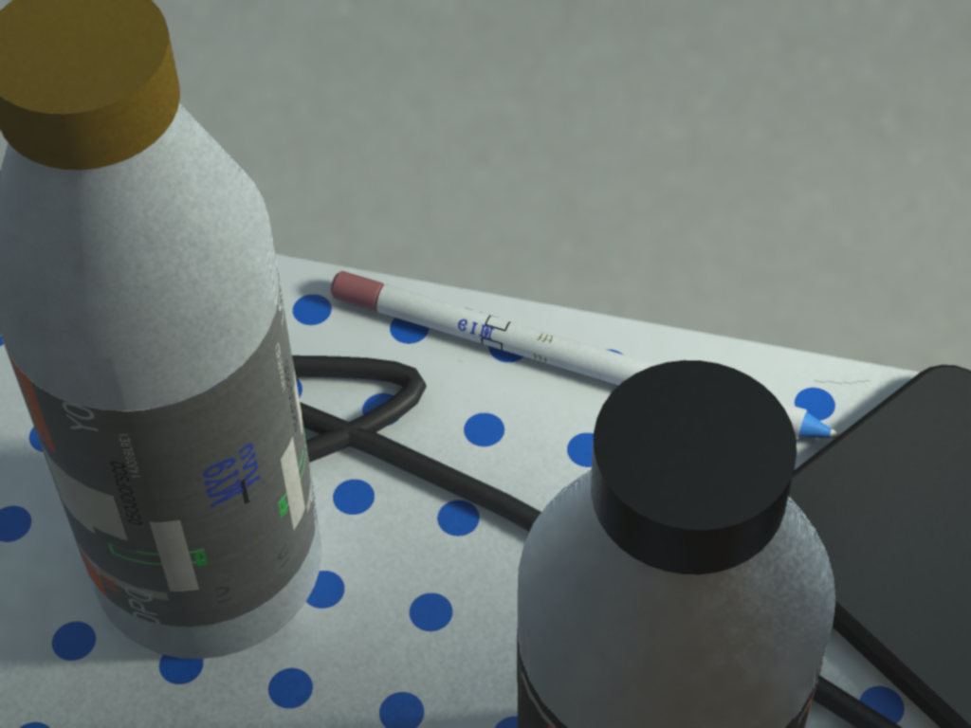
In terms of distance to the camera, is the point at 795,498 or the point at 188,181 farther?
the point at 795,498

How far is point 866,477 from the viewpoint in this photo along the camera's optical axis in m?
0.439

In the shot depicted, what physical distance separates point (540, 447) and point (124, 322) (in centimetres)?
14.8

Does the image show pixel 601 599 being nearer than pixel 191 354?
Yes

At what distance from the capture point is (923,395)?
452 mm

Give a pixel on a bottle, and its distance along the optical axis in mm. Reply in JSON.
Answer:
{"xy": [676, 567], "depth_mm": 288}

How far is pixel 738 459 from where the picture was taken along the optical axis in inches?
11.24

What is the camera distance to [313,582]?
43.3 cm

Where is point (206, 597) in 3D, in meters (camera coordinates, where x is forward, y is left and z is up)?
(0.403, 0.058, -0.048)

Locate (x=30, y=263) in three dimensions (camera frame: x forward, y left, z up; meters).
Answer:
(0.327, 0.076, 0.017)

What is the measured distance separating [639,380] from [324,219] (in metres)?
1.238

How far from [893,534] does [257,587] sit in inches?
5.52

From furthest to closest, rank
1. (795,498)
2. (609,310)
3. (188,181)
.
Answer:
1. (609,310)
2. (795,498)
3. (188,181)

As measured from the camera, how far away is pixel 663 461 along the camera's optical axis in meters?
0.286

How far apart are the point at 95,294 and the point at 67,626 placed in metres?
0.127

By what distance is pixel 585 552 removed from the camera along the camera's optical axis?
11.92 inches

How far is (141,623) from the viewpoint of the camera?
1.364ft

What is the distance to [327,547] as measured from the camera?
44.0 cm
